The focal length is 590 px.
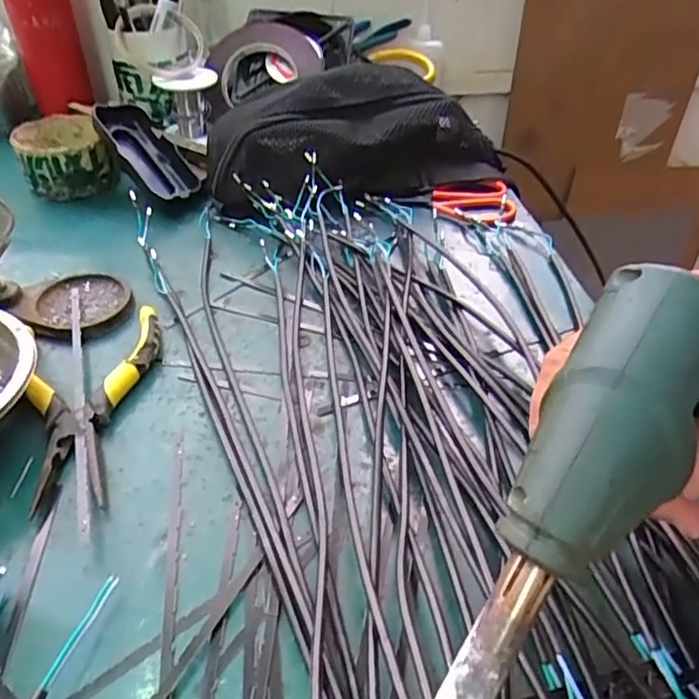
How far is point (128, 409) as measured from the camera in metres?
0.36

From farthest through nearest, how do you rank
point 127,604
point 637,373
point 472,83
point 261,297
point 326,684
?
point 472,83
point 261,297
point 127,604
point 326,684
point 637,373

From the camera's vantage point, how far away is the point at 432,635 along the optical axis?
10.24 inches

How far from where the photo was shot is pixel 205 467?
32.8cm

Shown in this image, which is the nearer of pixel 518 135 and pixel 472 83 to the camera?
pixel 472 83

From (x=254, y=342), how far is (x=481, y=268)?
193 millimetres

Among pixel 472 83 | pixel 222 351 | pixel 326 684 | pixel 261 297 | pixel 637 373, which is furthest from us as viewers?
pixel 472 83

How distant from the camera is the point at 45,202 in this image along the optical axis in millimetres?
528

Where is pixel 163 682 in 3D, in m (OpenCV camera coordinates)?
(-0.076, 0.137, 0.244)

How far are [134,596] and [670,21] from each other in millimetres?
850

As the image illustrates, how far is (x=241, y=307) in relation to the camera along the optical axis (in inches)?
16.93

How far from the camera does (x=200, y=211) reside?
0.52 meters

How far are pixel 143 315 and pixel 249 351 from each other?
0.08 meters

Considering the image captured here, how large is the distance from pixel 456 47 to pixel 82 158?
43.1cm

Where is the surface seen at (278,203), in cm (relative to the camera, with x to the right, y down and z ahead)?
(-5.8, -12.0, 48.8)

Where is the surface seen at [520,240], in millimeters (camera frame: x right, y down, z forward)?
(140, -90, 487)

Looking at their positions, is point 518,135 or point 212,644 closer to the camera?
point 212,644

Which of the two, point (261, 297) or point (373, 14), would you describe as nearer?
point (261, 297)

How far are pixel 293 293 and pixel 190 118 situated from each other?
10.83 inches

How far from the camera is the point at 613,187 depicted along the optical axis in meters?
0.76

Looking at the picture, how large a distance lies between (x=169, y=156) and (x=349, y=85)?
6.85 inches

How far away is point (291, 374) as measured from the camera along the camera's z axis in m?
0.38

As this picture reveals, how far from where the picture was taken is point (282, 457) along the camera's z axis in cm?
33.2
